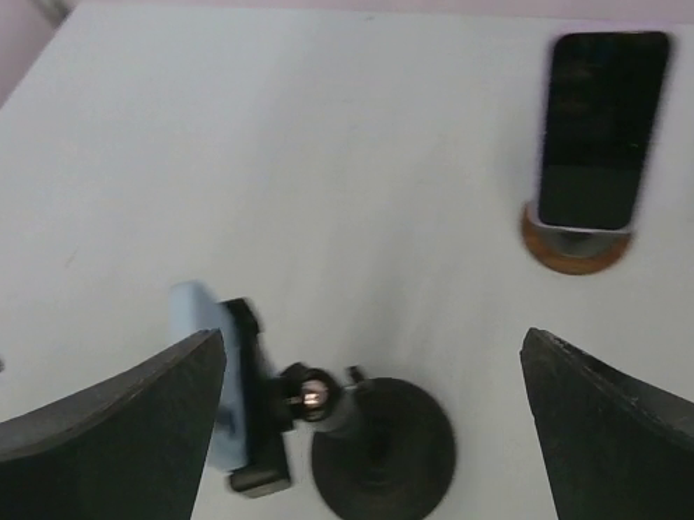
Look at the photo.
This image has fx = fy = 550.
How far away from the viewer does the stand located at column 384, row 455 sit, in millimetres? A rough figure will do. Say it as you would aloud.
Four hundred millimetres
How far away from the viewer does pixel column 351, row 238 sit, in millimetres? A rough figure will do. Say it as you would aloud.
Five hundred fourteen millimetres
How far away from the viewer does pixel column 532, row 358 sit, in millimetres? A rough figure will do. Say it as you would aloud.
One hundred forty millimetres
How far away from the viewer does pixel column 417, row 443 sit, in millimetres? A rough figure will do. Say it as you would aloud.
Three hundred ninety-nine millimetres
How far away from the viewer does pixel column 381, row 214 sit, in millimetres? A rough figure will do. Say it as you would aloud.
Five hundred nineteen millimetres
How far away from the viewer does pixel column 434, row 38 sit, in millimetres? A rough figure will do. Say it as you would aloud.
Six hundred fifteen millimetres
Is pixel column 23, row 441 nearer to the point the photo was taken from than pixel column 508, row 49? (yes/no)
Yes
Could you work out the distance between the stand located at column 384, row 455 and pixel column 23, row 441, in millimetres? A rough figure will do. Say it as you would aloud.
Three hundred fifty-two millimetres
